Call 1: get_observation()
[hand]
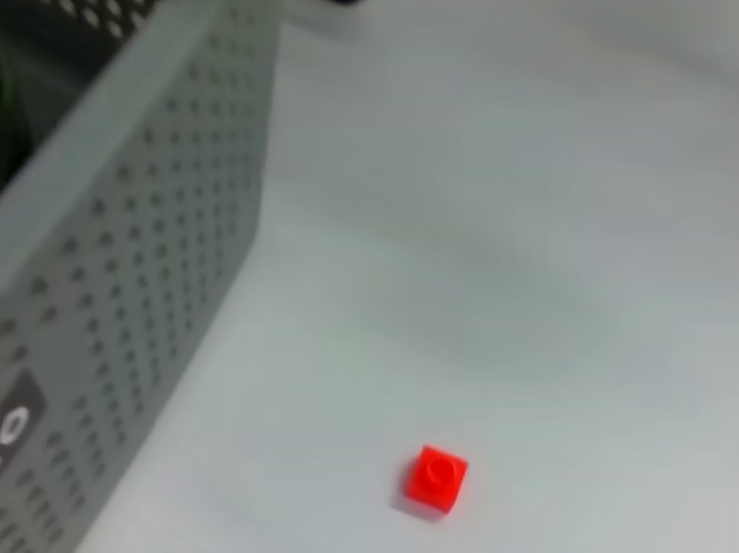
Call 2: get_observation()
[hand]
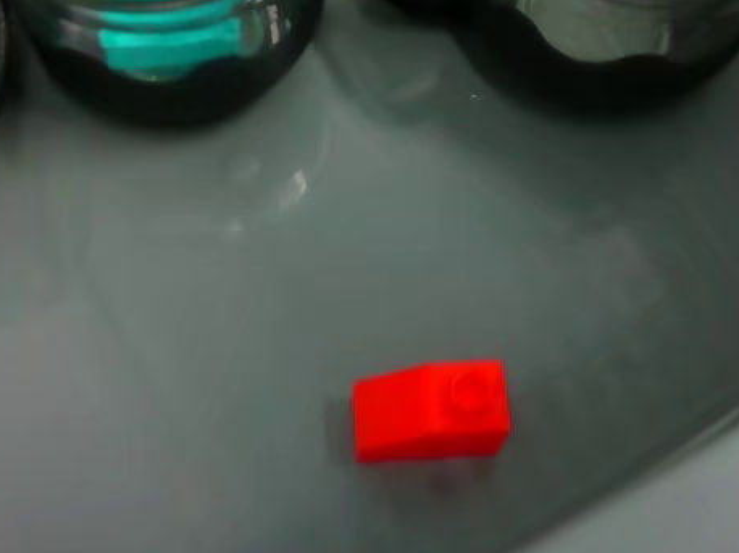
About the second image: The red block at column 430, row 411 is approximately 3.3 centimeters in width.
